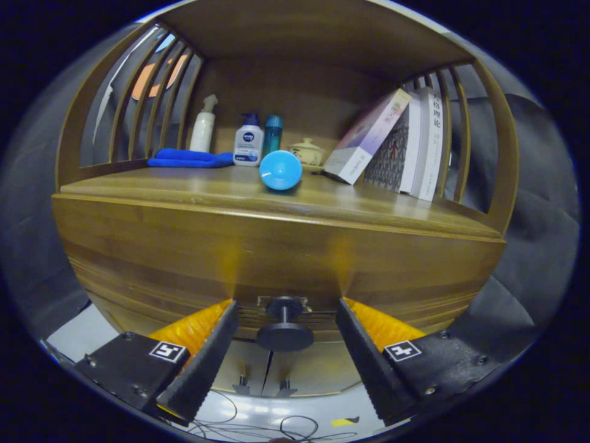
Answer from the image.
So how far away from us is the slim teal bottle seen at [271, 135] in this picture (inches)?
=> It's 18.0 inches away.
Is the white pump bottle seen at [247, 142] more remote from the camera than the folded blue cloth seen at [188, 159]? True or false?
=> true
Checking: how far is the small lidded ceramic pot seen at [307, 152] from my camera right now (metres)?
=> Approximately 0.439 metres.
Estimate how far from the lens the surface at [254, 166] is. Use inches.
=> It's roughly 18.8 inches from the lens.
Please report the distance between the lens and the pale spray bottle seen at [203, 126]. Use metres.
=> Roughly 0.411 metres from the viewpoint.
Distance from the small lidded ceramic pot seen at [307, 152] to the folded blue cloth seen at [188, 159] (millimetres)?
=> Roughly 268 millimetres.
